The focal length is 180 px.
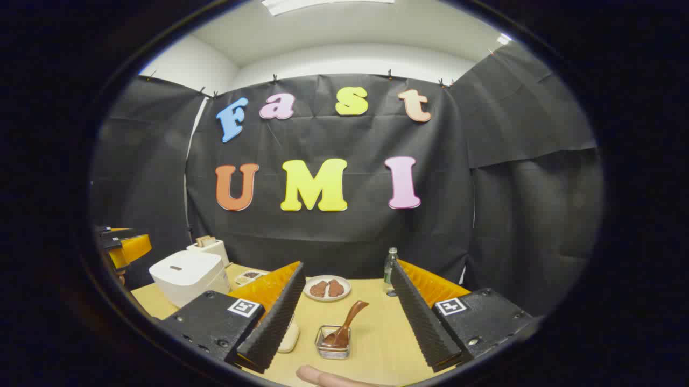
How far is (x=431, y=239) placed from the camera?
2.872 feet

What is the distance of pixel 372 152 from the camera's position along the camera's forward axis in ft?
3.070

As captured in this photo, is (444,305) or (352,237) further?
(352,237)

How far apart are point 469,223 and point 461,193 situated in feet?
0.714

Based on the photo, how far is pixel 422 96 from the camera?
0.929 meters

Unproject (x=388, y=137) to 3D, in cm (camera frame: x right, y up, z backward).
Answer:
(24.9, 38.4, -93.1)

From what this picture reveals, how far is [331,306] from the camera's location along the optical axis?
525 mm

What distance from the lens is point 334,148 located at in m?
0.953

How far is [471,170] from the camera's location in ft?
2.763

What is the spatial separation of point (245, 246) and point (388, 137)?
1.121 metres

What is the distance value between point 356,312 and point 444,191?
0.847 m

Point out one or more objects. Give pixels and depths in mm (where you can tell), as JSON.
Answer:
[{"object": "bottle", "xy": [388, 274]}, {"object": "small metal chopstick holder", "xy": [334, 344]}, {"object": "plate", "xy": [327, 288], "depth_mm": 651}]

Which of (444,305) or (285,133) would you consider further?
(285,133)

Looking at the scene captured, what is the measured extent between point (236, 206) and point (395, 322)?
103.7 cm

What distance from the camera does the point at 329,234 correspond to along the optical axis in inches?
35.45

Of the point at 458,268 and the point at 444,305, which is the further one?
the point at 458,268

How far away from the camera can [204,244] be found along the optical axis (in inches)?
27.15

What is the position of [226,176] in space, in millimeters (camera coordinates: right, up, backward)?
(-743, 137, -891)
